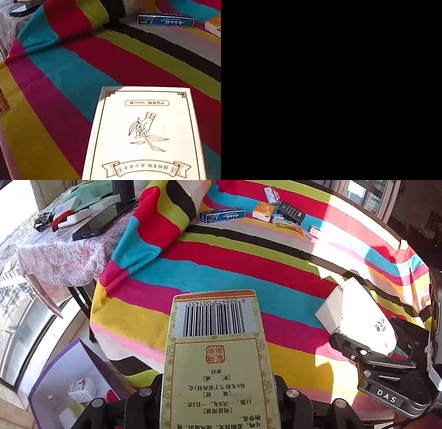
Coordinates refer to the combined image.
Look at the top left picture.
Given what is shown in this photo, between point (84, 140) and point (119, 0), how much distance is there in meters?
0.304

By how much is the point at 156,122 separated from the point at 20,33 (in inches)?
12.40

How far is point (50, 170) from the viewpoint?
153 mm

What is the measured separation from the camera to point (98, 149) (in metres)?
0.083

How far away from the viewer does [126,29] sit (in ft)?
1.258

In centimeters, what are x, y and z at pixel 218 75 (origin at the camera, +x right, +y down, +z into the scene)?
(15.5, -2.6, 24.7)

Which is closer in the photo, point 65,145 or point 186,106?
point 186,106

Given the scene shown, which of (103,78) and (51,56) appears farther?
(51,56)

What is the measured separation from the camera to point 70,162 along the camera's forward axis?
0.159 meters

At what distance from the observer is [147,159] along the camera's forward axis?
7.5cm

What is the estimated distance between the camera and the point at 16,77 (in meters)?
0.279

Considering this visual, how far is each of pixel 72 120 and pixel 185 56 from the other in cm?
20.4

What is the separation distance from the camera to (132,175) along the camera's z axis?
71 mm

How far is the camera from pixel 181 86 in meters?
0.230

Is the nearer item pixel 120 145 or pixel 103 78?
pixel 120 145

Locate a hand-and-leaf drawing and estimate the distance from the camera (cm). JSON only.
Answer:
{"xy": [145, 126], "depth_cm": 8.8}

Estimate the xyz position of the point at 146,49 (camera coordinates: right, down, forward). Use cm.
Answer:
(5.8, -6.7, 30.9)

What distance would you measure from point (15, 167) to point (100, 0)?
0.326m

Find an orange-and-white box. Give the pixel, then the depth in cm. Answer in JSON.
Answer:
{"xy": [220, 24], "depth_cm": 35.9}

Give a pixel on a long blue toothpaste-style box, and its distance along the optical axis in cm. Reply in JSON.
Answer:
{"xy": [165, 20], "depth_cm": 39.2}
